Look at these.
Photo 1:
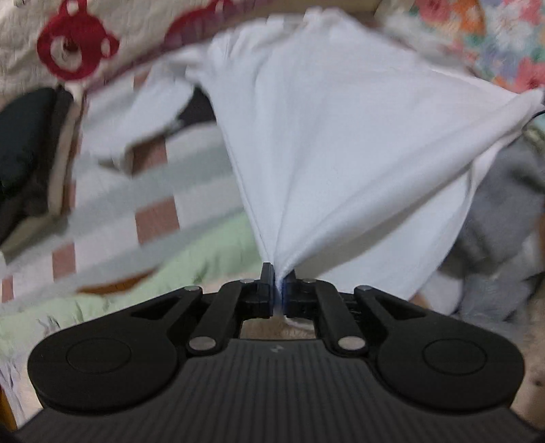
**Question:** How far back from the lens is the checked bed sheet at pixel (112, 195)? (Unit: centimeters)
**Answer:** 34.0

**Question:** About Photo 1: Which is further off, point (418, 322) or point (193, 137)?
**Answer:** point (193, 137)

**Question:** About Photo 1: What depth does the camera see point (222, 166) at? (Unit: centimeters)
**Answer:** 34.6

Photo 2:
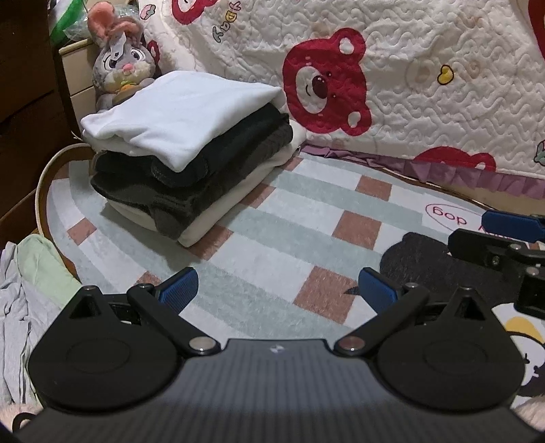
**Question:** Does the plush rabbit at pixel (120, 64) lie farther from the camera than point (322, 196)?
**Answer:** yes

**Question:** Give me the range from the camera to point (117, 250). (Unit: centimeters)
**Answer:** 39.8

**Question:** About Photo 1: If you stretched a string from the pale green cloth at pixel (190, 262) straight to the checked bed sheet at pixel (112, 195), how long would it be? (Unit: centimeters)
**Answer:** 18.9

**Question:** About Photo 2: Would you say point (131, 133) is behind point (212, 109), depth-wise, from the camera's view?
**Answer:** no

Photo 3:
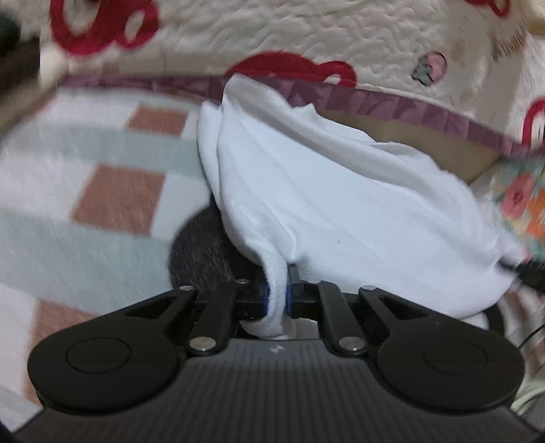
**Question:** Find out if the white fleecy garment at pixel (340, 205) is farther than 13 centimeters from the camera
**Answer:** yes

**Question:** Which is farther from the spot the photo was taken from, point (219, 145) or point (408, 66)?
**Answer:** point (408, 66)

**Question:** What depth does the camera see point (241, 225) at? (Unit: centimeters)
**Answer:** 16.1

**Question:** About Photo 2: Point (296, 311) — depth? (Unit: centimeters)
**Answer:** 31.8

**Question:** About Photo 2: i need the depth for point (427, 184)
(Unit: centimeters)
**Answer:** 50.3

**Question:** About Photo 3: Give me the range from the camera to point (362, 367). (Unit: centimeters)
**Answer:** 5.0

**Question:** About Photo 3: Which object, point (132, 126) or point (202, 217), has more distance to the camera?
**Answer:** point (132, 126)

